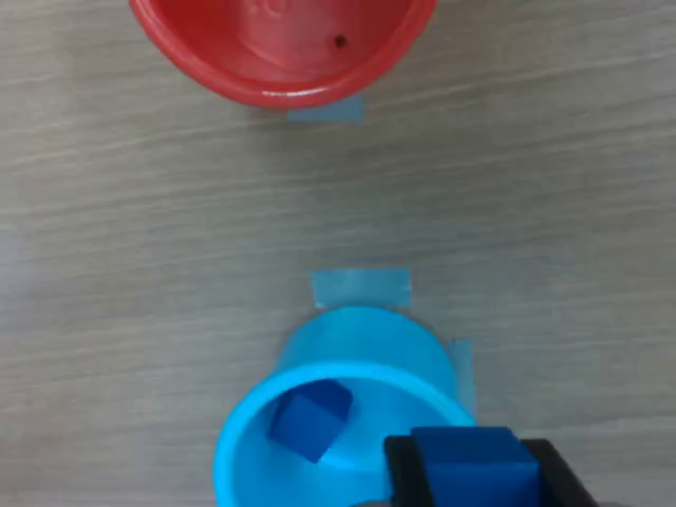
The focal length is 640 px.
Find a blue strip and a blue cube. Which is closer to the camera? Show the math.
Blue strip: pixel (336, 287), depth ≈ 28.7 cm
Blue cube: pixel (477, 467), depth ≈ 14.5 cm
Compare the depths: 14.5 < 28.7
Closer to the camera: blue cube
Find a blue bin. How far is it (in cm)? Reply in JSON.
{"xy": [395, 369], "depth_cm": 21.5}
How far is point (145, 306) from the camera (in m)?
0.300
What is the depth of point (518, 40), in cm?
24.9
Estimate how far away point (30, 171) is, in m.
0.286
